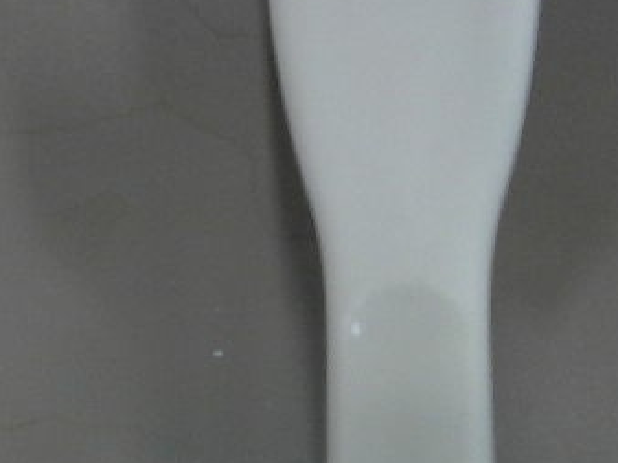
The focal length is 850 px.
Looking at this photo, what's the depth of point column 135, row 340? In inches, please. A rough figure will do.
I'd say 8 in.
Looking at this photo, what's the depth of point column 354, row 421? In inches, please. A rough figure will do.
I'd say 6 in.
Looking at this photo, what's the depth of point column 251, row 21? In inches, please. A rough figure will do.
I'd say 7 in.
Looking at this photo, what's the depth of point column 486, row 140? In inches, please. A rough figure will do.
I'd say 6 in.
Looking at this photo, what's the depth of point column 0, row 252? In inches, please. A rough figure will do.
I'd say 8 in.
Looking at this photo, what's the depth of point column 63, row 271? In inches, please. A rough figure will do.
I'd say 8 in.
